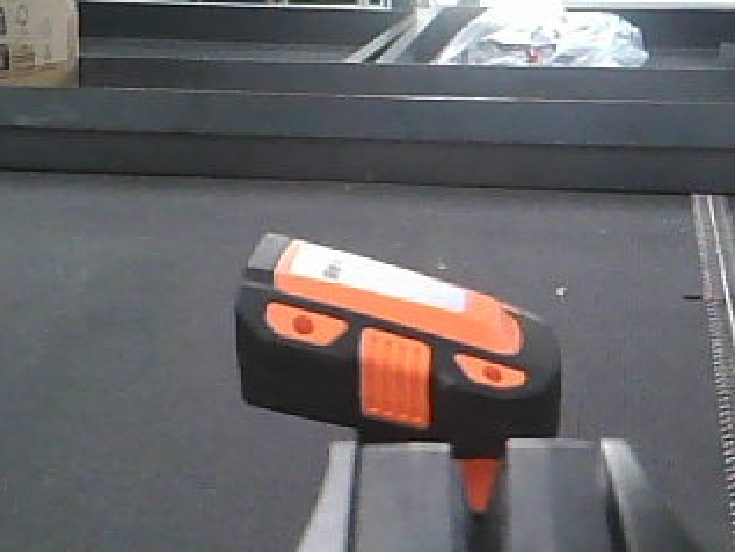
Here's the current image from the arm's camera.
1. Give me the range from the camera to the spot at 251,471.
22.9in
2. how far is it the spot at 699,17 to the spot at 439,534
75.2in
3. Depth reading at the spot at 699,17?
73.7in
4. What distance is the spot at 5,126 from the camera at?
40.8in
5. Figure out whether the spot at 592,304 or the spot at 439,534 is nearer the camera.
The spot at 439,534
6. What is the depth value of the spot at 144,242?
34.5in
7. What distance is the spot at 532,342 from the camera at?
13.9in
